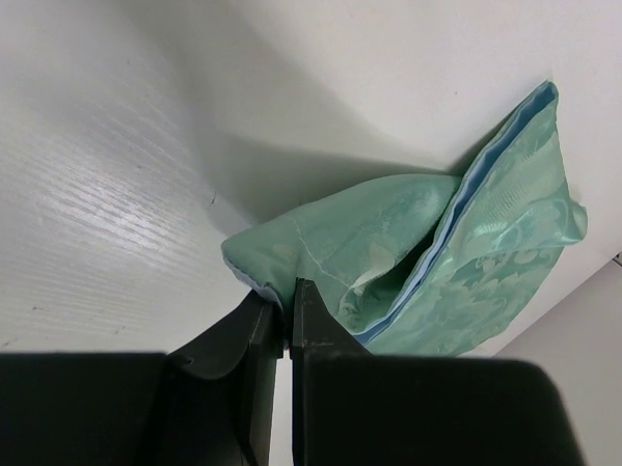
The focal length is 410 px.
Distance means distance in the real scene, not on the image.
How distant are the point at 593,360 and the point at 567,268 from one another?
0.905 ft

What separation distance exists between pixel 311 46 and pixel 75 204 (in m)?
0.116

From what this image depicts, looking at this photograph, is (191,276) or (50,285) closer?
(50,285)

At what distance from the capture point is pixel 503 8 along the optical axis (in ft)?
0.682

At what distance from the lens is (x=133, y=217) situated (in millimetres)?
179

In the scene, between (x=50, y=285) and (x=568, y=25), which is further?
(x=568, y=25)

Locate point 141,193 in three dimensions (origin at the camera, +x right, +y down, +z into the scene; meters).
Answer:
(-0.073, -0.017, 0.173)

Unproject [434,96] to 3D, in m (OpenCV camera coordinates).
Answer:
(0.067, -0.075, 0.225)

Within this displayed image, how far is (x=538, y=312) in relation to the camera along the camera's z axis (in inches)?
29.37

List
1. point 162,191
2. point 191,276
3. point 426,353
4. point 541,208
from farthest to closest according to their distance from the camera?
point 426,353
point 541,208
point 191,276
point 162,191

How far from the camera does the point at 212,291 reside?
0.790ft

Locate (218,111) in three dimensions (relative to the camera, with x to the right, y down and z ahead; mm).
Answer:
(-38, -50, 167)

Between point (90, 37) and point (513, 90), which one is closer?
point (90, 37)

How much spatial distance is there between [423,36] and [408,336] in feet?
1.113

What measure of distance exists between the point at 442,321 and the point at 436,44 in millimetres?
349

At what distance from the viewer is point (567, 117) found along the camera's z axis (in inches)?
12.46

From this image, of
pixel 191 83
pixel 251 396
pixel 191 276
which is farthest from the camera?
pixel 191 276

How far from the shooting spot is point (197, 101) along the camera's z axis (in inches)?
6.28

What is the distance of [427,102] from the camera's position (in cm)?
22.6

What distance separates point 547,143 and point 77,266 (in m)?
0.305

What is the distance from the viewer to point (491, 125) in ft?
0.888

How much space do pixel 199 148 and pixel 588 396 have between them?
891 mm

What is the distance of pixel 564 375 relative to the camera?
2.607ft
